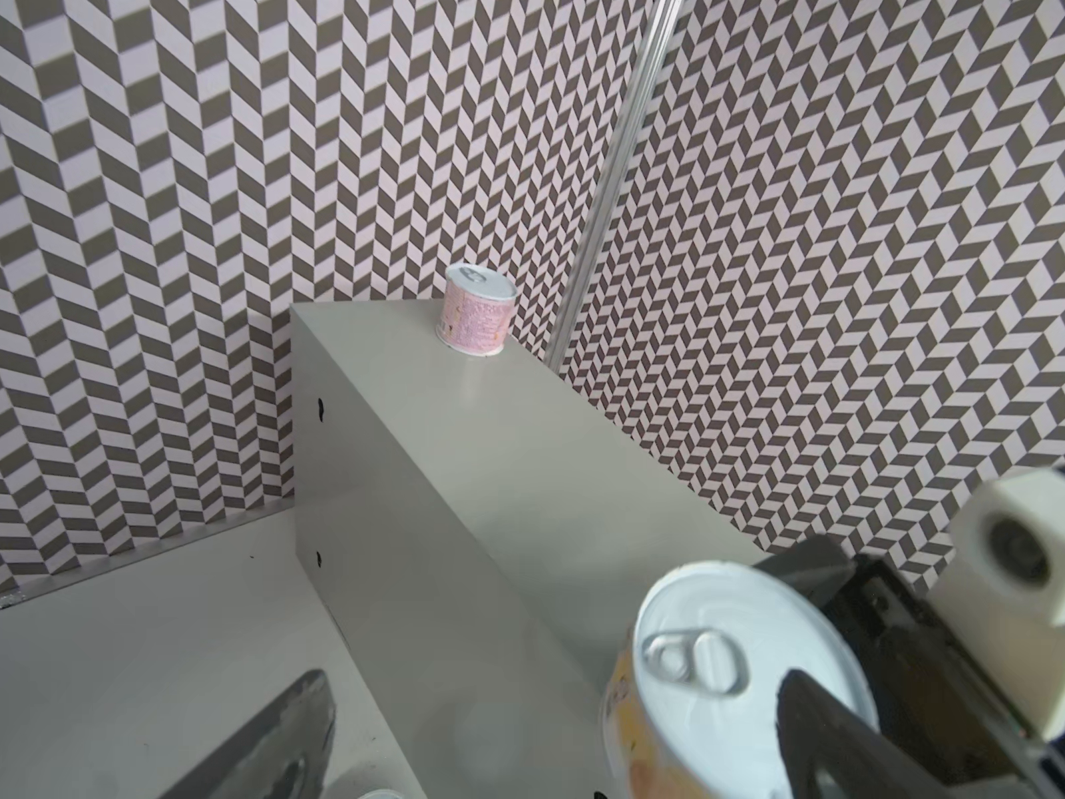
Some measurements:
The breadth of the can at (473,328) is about 2.8 in.
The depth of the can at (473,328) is 17.7 in.
